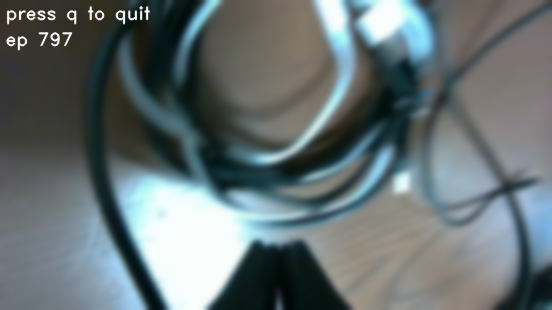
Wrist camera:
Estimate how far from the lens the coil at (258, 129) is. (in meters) Approximately 0.130 metres.
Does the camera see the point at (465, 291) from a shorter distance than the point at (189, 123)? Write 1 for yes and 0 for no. 0
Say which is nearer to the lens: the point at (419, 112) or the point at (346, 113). The point at (346, 113).
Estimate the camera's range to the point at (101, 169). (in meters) Approximately 0.104 metres.
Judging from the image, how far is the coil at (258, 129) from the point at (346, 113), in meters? Approximately 0.052 metres.
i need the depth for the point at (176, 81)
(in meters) Approximately 0.107 metres.
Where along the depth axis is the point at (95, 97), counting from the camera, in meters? Approximately 0.097 metres.
